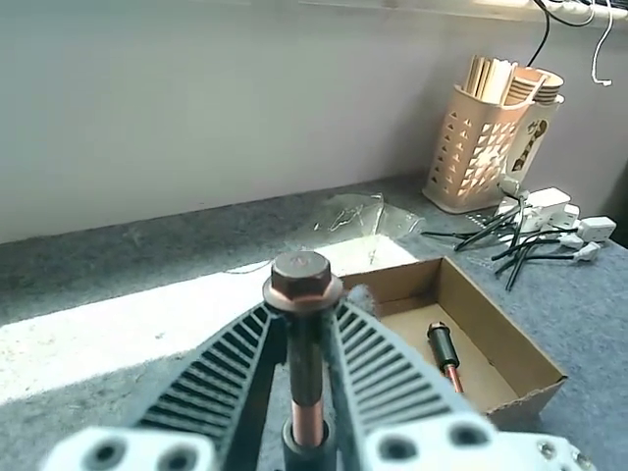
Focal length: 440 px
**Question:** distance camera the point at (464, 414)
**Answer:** 8.0 centimetres

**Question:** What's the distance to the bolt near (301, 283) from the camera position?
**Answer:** 11.1 centimetres

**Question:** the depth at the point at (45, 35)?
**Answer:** 36.9 centimetres

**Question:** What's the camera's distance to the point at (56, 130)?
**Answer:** 41.5 centimetres

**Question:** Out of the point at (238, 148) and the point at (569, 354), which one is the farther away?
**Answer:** The point at (238, 148)

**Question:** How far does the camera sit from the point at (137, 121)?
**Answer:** 44.6 centimetres

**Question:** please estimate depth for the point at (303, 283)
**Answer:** 11.1 centimetres

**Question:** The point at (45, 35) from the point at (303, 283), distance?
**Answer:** 38.4 centimetres

